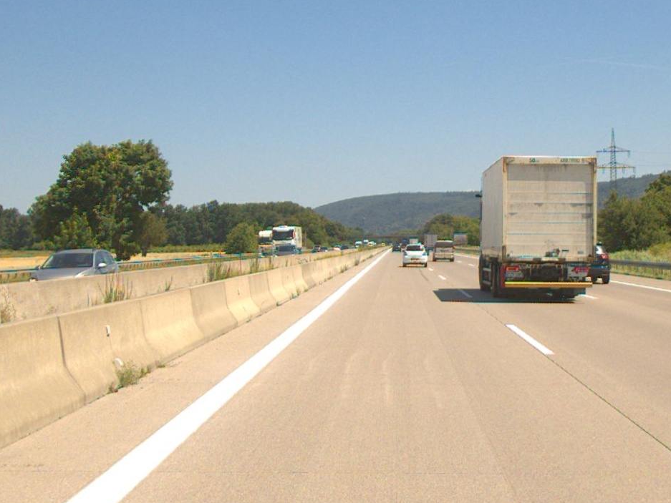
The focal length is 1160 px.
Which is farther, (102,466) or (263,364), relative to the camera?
(263,364)

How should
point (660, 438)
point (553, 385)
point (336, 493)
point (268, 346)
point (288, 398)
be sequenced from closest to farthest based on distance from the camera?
point (336, 493), point (660, 438), point (288, 398), point (553, 385), point (268, 346)

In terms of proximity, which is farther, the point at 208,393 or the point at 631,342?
the point at 631,342

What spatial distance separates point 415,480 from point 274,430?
2.21 metres

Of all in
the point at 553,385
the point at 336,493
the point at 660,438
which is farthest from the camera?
the point at 553,385

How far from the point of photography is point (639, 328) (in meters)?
21.0

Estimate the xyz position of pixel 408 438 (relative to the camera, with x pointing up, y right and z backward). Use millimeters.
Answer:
(-1419, 582, -9207)

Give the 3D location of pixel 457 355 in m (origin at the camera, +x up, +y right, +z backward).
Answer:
(-1.39, 1.71, -16.03)

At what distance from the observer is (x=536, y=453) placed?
8.48 metres

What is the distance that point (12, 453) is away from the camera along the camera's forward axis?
28.5 feet

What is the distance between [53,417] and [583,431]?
4492 millimetres

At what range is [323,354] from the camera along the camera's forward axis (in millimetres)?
16161

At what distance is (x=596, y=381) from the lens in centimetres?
1301

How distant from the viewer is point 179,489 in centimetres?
734

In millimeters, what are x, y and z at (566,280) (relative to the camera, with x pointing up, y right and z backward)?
(-744, 6261, -31009)

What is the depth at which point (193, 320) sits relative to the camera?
58.3 feet

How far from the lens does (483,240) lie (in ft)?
125

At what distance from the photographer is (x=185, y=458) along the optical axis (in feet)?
27.6

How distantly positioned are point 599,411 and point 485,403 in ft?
3.72

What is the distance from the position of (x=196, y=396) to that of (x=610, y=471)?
205 inches

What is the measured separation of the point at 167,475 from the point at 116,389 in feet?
14.6

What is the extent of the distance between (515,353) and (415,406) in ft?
18.3

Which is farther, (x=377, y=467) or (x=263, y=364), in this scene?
(x=263, y=364)
